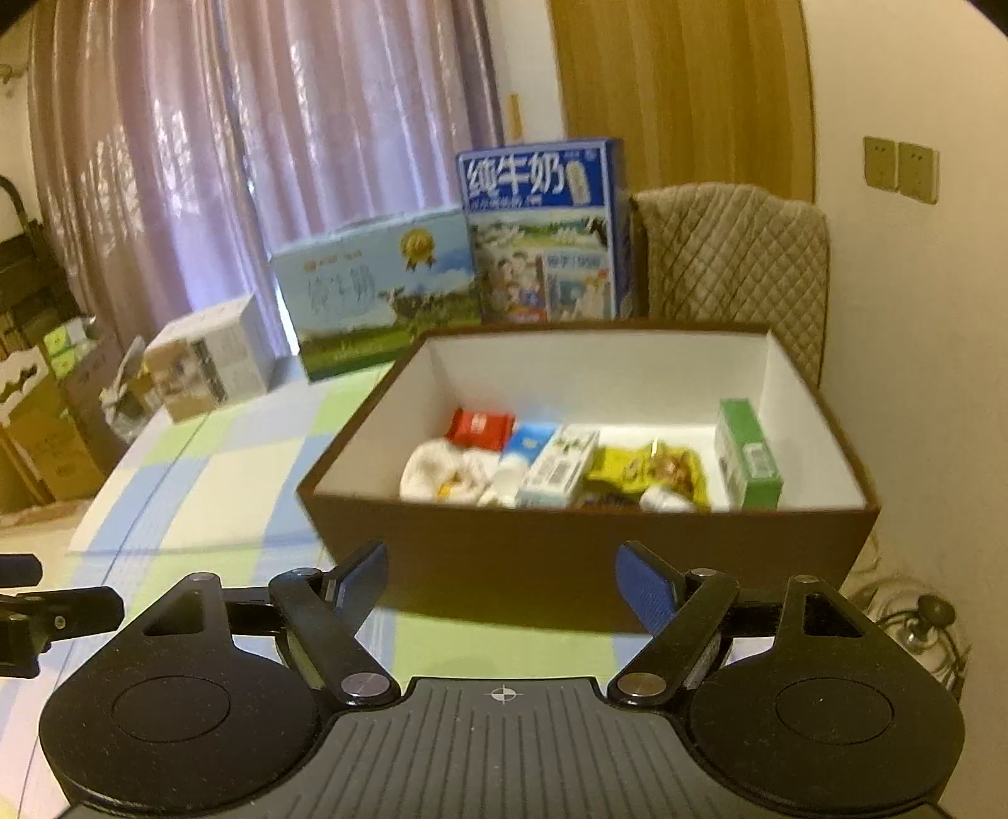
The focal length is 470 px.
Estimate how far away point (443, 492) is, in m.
0.370
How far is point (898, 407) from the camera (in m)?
0.602
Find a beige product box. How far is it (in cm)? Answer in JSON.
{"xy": [211, 360], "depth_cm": 59.7}
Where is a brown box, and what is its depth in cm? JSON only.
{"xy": [526, 567], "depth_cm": 26.0}
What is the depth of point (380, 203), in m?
1.401
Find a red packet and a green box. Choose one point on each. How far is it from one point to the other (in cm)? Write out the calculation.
Red packet: at (484, 430), depth: about 46.6 cm
Green box: at (754, 482), depth: about 30.5 cm
Gap across the image: about 20.3 cm
Depth gap = 46.6 - 30.5 = 16.1 cm
Distance = sqrt(gap across the image^2 + depth gap^2) = sqrt(20.3^2 + 16.1^2) = 25.9 cm
